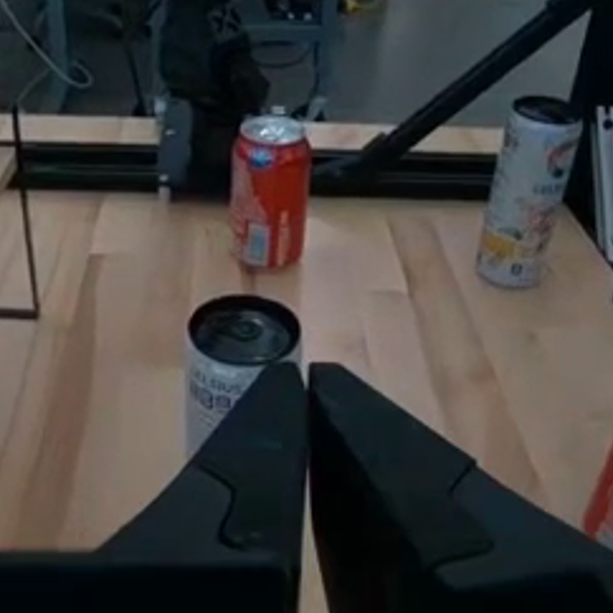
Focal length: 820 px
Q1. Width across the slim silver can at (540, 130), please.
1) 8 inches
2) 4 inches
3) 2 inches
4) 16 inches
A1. 3)

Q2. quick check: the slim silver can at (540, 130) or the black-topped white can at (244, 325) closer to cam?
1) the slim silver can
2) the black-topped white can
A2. 2)

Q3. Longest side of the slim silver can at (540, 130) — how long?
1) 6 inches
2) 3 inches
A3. 1)

